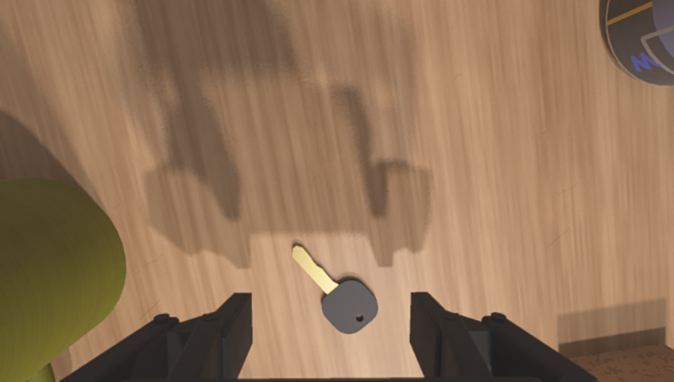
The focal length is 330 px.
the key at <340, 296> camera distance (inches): 7
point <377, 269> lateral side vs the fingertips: right
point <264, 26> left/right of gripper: left
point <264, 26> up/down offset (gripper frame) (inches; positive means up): +5
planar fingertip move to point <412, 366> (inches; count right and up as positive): [+2, -2]
